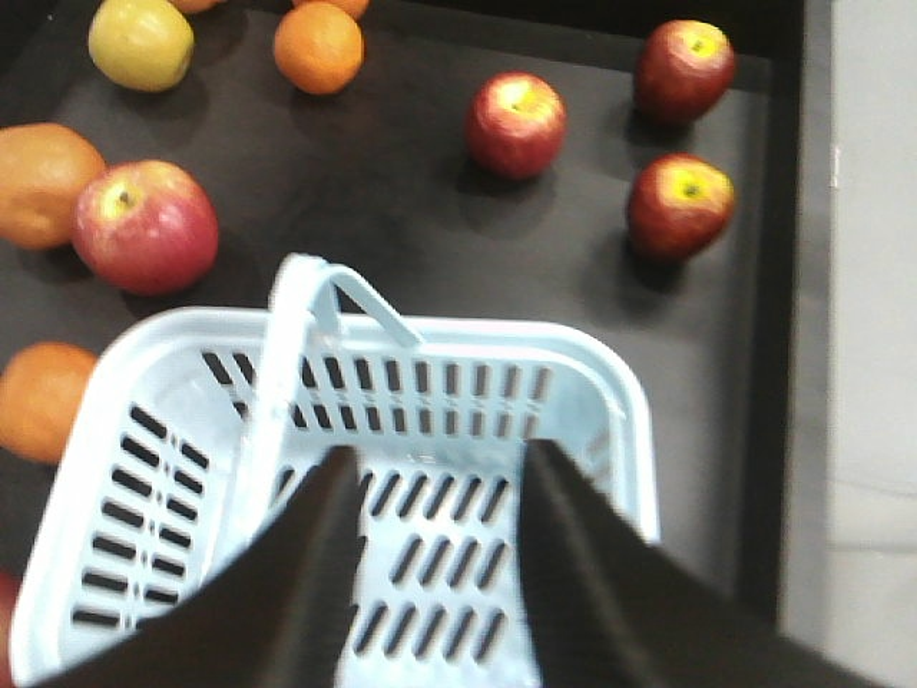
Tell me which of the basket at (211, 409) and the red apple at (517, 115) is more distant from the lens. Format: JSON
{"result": "red apple"}
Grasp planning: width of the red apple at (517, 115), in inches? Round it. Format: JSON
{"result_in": 3}
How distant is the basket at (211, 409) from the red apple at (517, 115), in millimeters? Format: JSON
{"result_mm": 308}
